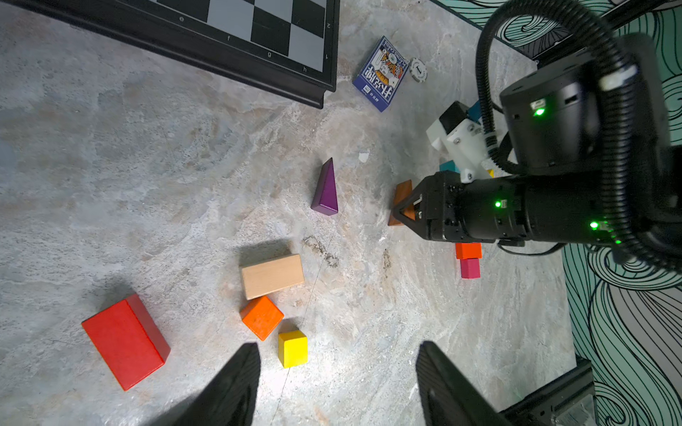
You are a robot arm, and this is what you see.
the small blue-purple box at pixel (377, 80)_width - 5.8 cm
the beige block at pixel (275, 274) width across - 2.8 cm
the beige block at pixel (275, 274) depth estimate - 23.8 cm
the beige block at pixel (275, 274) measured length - 5.7 cm
